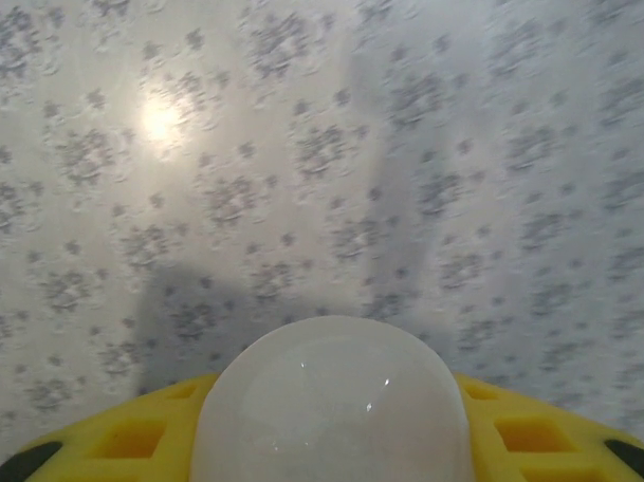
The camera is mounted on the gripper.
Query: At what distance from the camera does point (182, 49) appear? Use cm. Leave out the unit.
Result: 30.0
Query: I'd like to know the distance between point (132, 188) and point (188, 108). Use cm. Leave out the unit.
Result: 8.2
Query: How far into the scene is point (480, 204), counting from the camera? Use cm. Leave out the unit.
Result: 38.3
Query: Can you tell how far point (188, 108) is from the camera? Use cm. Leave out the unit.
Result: 31.8
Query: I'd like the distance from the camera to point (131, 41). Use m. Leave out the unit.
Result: 0.295
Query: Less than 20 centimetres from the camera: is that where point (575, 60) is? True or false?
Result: false
